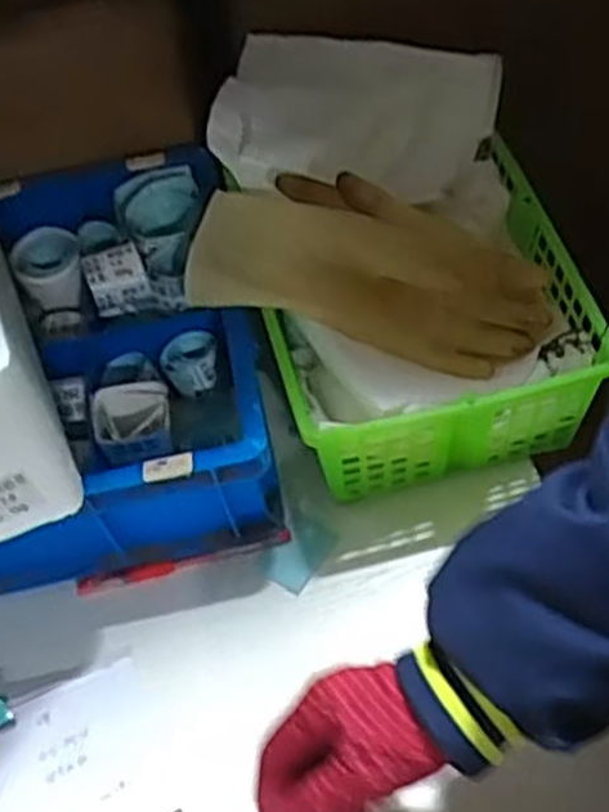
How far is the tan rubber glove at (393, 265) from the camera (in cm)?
65.7
